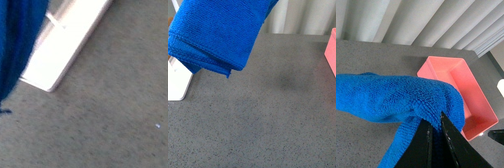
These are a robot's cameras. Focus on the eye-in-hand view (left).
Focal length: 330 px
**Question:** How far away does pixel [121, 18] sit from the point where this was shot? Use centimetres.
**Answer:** ~55.3cm

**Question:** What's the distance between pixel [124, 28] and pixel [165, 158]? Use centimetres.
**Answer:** ~23.5cm

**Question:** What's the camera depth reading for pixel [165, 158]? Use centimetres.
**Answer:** ~38.3cm

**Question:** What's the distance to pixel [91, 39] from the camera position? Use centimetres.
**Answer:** ~56.2cm

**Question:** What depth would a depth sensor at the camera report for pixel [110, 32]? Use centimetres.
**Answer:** ~54.7cm

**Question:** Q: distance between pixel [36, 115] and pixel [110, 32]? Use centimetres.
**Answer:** ~18.3cm

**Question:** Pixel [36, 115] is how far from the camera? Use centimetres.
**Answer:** ~52.6cm

